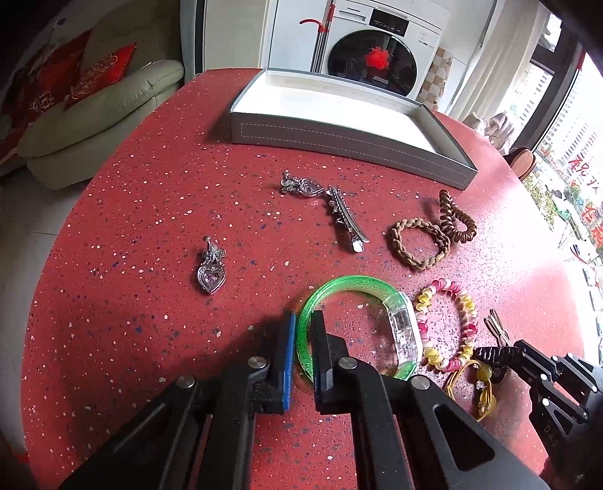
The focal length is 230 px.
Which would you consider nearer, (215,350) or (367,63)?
(215,350)

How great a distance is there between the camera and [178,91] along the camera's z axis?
28.9 cm

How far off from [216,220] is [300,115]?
0.630 feet

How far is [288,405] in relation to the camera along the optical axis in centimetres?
6.9

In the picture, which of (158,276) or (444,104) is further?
(444,104)

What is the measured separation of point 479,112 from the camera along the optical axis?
2.573ft

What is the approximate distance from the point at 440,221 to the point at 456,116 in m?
1.30

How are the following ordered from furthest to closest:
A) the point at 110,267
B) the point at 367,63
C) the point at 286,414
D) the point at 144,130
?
the point at 367,63 → the point at 144,130 → the point at 110,267 → the point at 286,414

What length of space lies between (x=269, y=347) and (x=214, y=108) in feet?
1.03

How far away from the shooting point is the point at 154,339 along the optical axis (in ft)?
0.37

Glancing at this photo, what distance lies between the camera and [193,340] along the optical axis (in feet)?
0.38

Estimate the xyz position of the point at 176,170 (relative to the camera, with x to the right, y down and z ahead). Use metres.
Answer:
(-0.120, -0.083, 0.184)

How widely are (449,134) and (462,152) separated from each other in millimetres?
49

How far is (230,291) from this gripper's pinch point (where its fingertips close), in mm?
47

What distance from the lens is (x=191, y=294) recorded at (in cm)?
13.0

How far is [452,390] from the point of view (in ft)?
0.39

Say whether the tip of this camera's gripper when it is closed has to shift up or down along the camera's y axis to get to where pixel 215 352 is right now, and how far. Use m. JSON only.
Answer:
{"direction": "down", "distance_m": 0.018}

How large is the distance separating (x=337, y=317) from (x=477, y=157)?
17.60 inches

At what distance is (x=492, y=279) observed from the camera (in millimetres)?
177

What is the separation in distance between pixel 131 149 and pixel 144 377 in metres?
0.25

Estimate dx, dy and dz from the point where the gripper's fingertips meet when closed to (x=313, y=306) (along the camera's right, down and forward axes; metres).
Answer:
(0.006, -0.006, 0.003)

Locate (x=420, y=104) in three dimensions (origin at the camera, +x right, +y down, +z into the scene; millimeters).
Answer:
(216, -284, 323)

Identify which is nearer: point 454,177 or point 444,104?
point 454,177

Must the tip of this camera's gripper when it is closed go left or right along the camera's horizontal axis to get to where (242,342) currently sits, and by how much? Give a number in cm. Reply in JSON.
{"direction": "left", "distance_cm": 3.4}

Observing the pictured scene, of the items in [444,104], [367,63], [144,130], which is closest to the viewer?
[144,130]

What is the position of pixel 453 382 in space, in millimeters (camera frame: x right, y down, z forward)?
(103, 86, 119)

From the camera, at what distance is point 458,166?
0.21 metres
